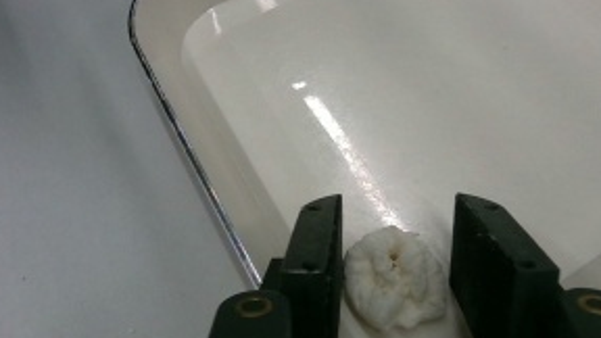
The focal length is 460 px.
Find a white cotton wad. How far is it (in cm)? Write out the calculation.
Position in the image: (395, 282)
Opposite edges: (377, 233), (408, 326)
Size in the image = √((408 − 377)² + (326 − 233)²) = 98 px
Actual size ≈ 2.1 cm
Depth = focal length × actual size / size in the image = 460 × 2.1 / 98 = 9.9 cm
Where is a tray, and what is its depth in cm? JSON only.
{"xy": [564, 86], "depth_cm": 13.2}
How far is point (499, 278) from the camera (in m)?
0.072
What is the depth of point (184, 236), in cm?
12.1
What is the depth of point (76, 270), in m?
0.118
